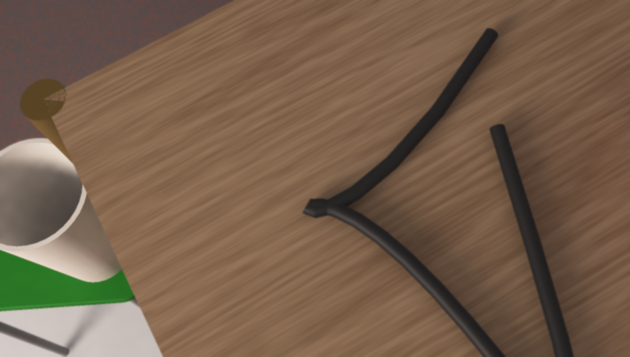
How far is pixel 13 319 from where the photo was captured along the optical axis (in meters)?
0.73

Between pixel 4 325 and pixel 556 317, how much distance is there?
1.668ft

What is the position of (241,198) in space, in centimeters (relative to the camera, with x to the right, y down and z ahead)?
(-2.7, 0.7, 25.6)

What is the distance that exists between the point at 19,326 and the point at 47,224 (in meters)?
0.31

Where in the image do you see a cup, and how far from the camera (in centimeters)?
[45,207], 46.6 centimeters

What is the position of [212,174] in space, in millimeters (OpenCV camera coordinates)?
(-39, -2, 261)

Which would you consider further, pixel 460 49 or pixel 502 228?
pixel 460 49

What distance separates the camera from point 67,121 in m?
0.28

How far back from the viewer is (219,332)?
23.7 centimetres

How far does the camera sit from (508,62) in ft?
0.88

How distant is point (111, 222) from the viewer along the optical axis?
0.843 ft

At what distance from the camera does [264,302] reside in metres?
0.24

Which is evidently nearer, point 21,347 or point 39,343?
point 39,343

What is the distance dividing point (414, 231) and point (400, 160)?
2.7 cm

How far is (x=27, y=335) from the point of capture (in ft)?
2.05

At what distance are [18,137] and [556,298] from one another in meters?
1.75

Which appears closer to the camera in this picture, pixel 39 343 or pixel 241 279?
pixel 241 279

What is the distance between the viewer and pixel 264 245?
0.25 meters
